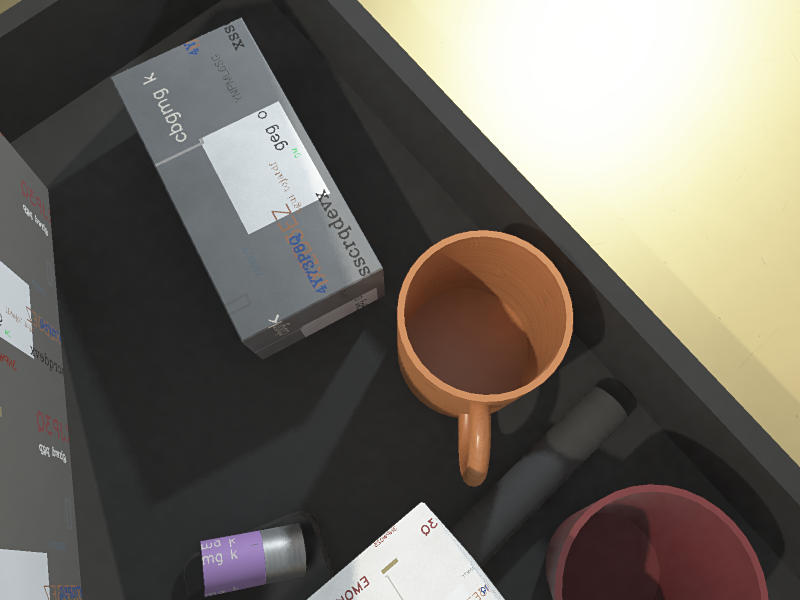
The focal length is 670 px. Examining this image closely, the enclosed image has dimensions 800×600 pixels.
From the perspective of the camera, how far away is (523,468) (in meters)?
0.36

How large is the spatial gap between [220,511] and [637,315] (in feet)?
0.81

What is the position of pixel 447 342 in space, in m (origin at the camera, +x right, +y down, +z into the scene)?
(0.028, 0.025, 0.395)

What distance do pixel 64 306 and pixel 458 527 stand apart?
0.26 metres

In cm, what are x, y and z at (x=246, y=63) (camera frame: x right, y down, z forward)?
(-8.7, -13.3, 38.1)

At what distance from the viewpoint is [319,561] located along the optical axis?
0.36 m

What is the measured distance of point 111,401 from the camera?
39.0cm

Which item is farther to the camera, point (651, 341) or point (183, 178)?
point (183, 178)

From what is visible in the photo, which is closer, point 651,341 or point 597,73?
point 651,341

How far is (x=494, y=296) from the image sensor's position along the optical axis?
0.40 m

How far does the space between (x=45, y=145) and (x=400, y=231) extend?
23.3cm

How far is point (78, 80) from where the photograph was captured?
427mm

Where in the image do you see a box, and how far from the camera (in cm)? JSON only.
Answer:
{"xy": [250, 189], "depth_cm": 36.2}

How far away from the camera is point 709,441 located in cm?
34.3

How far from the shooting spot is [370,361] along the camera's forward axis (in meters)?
0.40

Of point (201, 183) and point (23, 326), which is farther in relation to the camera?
point (201, 183)

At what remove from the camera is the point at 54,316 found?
0.34 metres

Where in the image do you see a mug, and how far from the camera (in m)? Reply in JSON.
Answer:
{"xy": [480, 332], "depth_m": 0.396}

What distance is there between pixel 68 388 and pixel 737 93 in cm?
45.7
